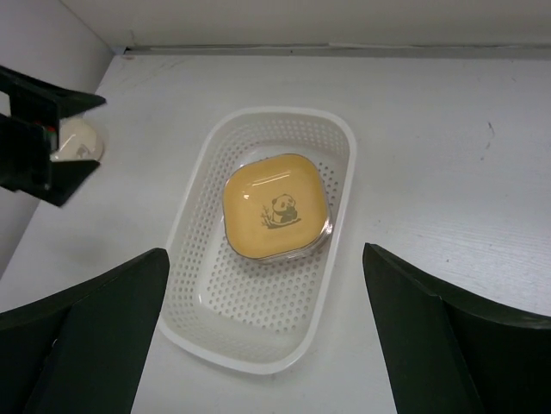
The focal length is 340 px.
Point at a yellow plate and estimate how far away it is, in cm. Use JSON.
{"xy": [276, 211], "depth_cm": 50.0}
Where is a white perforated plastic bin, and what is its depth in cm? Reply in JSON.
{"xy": [245, 315], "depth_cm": 49.9}
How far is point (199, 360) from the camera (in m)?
0.503
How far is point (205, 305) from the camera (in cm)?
52.4
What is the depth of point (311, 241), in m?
0.443
